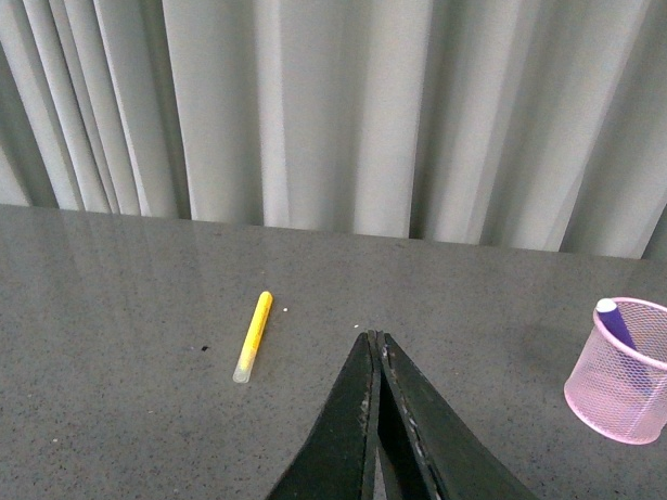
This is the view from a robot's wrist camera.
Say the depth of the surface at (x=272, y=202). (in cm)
68 centimeters
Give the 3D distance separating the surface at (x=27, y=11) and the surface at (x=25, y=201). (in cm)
31 centimeters
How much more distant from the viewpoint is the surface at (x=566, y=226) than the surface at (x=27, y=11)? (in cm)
13 centimeters
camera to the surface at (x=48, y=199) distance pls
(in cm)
73 centimeters
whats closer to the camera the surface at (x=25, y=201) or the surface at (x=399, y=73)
the surface at (x=399, y=73)
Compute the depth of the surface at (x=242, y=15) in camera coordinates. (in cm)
56 centimeters
